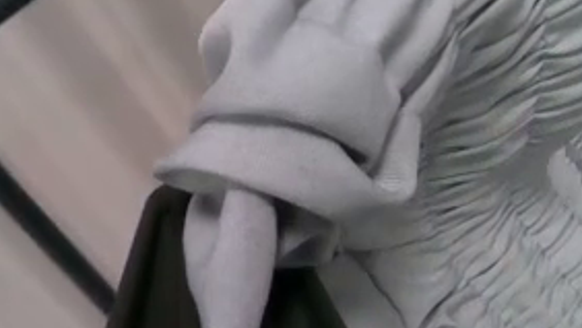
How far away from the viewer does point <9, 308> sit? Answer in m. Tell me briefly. The depth is 1.186 m.
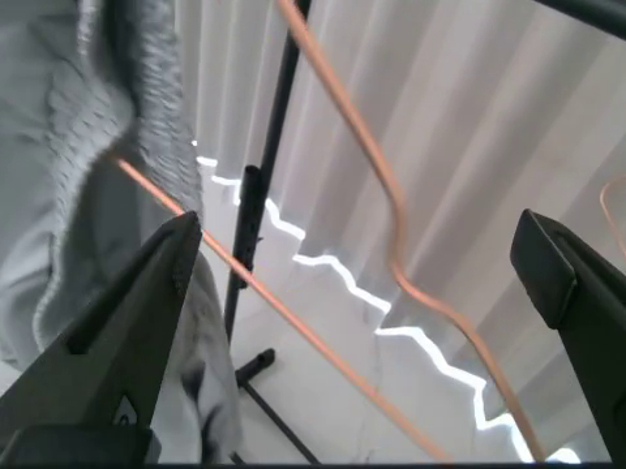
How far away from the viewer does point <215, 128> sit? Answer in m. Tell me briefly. The depth is 1.710 m.
